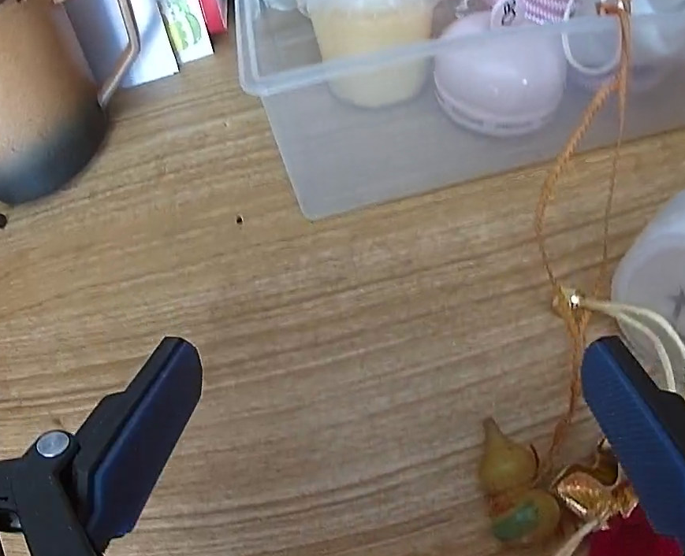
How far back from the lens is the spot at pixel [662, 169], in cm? 18.7 cm
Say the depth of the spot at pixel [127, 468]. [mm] 76 mm
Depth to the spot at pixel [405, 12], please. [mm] 172 mm
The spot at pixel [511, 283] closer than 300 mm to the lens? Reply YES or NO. YES
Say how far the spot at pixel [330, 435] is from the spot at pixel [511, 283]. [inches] 3.3 in
